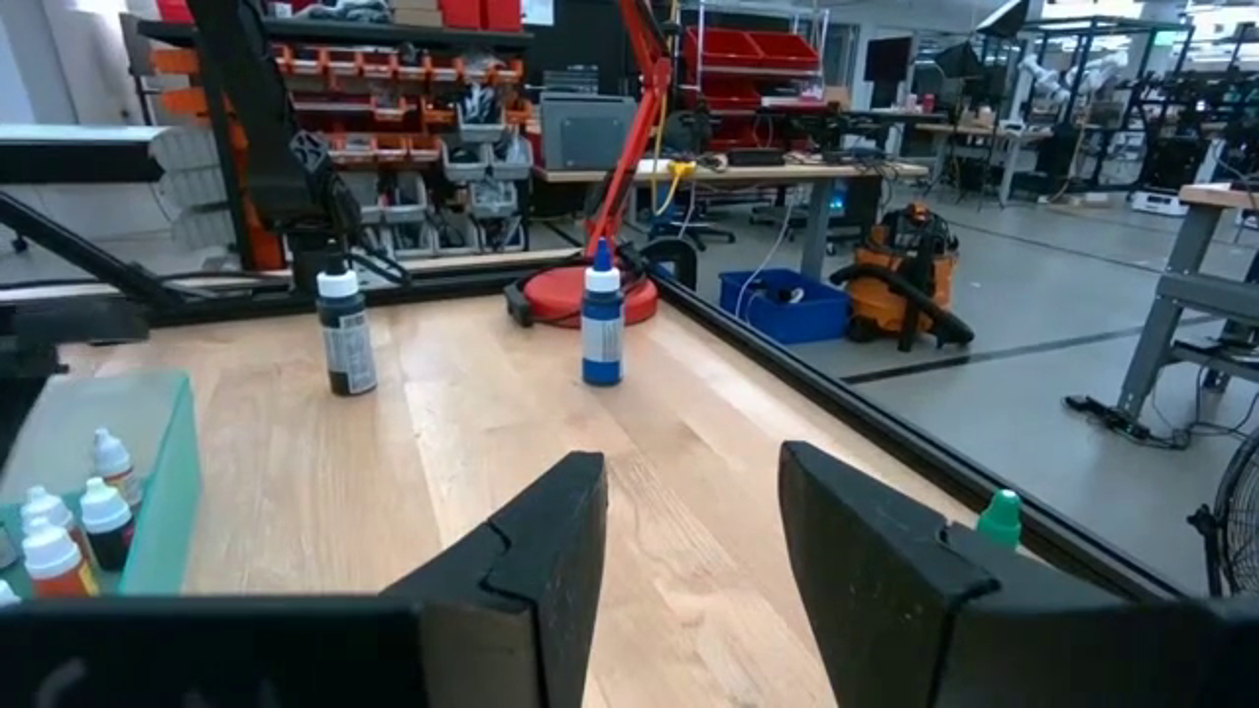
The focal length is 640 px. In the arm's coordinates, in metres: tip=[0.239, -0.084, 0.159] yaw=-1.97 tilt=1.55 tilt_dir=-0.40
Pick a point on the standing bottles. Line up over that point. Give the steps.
Standing bottles: pixel (602, 323)
Going straight down, the gripper lands: below the image
Gap right in the image ≈ -0.032 m
Gap up in the image ≈ 0.391 m
Image right, in the arm's axes = (cos(yaw), sin(yaw)) = (cos(-1.97), sin(-1.97)) = (-0.389, -0.921)
Image up, in the arm's axes = (-sin(yaw), cos(yaw)) = (0.921, -0.389)
Move = gap right × image right + gap up × image up = -0.032 × (-0.389, -0.921) + 0.391 × (0.921, -0.389) = (0.373, -0.123) m
New position = tip + move = (0.239, -0.084) + (0.373, -0.123) = (0.612, -0.207) m
Distance to move = √(0.373² + (-0.123)²) = 0.393 m
Already lined up (within 0.02 m)? 0.393 ≥ 0.02, so no
